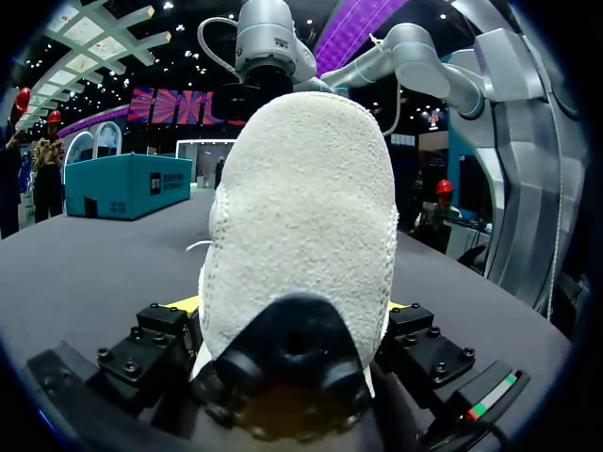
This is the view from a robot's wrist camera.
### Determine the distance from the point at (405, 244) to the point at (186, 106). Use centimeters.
606.5 cm

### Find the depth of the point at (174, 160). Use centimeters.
48.9 cm

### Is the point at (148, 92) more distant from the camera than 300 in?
nope

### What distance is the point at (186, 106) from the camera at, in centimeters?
423.2 cm

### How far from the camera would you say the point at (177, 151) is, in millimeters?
4470 mm

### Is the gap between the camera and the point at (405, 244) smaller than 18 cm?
nope

